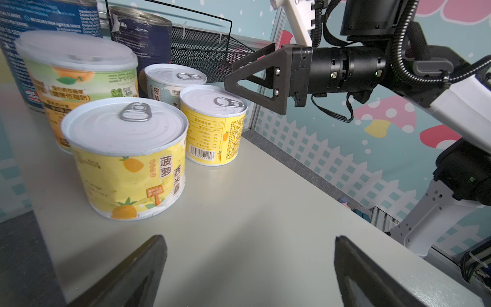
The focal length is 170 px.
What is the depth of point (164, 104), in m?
0.155
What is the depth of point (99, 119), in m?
0.120
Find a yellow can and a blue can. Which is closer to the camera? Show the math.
Yellow can: at (125, 135), depth ≈ 11.4 cm
Blue can: at (58, 17), depth ≈ 16.0 cm
Depths: 11.4 < 16.0
Closer: yellow can
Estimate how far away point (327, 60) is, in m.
0.213
